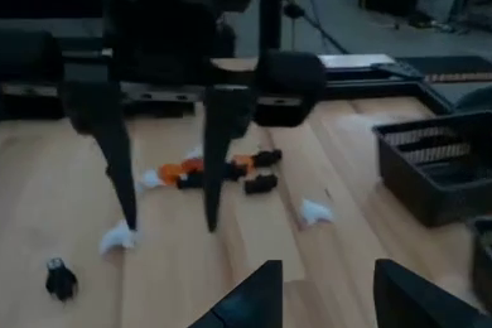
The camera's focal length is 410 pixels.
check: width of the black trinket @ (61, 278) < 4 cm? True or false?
True
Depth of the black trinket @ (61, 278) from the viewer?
Around 28.6 cm
